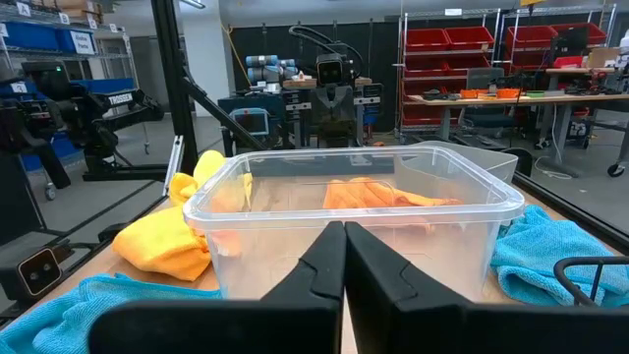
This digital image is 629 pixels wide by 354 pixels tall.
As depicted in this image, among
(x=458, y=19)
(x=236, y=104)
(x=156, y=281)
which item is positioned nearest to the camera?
(x=156, y=281)

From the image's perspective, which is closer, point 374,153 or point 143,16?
point 374,153

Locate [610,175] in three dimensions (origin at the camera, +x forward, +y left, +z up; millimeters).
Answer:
(2898, -2700, 26)

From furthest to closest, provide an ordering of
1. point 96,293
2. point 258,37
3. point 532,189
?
point 258,37 → point 532,189 → point 96,293

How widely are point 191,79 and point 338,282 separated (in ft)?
2.439

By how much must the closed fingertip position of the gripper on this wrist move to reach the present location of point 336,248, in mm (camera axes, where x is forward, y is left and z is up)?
(-26, 5, 0)

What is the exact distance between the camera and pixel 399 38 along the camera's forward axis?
4.158 m

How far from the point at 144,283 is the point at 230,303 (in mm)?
363

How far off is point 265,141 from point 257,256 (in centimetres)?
255.3

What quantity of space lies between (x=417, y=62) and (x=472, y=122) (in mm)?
1110

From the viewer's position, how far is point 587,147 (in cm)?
367.7

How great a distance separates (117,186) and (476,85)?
153.45 inches

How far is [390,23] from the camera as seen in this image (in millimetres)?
4206

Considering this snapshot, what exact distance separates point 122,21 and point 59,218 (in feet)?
8.991

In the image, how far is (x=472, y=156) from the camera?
24.53 inches

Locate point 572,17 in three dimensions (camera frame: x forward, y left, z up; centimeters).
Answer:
(385.0, -311.8, 196.0)

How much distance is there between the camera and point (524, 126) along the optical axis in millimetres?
3741

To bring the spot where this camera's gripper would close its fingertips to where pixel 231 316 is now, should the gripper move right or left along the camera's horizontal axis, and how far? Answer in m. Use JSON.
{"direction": "left", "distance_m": 0.020}

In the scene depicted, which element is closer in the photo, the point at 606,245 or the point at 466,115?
the point at 606,245

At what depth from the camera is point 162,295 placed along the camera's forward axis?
32.6 centimetres

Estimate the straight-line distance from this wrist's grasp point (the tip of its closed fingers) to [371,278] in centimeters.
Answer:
3.7

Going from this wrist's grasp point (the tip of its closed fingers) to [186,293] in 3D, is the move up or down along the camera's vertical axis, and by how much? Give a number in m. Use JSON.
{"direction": "down", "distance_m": 0.102}

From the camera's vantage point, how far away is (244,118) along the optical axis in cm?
261.2

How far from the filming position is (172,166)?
0.707m

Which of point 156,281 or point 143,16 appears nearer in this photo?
point 156,281

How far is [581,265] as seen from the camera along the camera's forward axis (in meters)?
0.330

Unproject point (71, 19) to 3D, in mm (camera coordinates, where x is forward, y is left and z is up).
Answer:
(3234, 2504, 1627)
